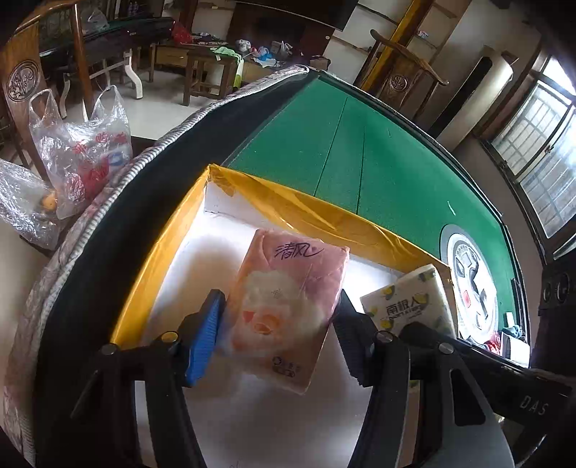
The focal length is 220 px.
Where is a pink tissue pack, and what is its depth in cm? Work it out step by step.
Location: (288, 309)
Edges: (231, 288), (330, 322)
Size in the image = sqrt((330 - 231)^2 + (322 - 288)^2) = 105 px
Real size ≈ 4.8 cm
Distance = focal length * real size / size in the image = 220 * 4.8 / 105 = 10.1 cm
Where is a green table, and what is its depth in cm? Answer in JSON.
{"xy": [378, 162], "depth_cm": 28.2}
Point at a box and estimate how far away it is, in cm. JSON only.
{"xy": [324, 219], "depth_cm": 15.0}
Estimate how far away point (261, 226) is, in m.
0.16
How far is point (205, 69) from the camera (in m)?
1.33
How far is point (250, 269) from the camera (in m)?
0.10
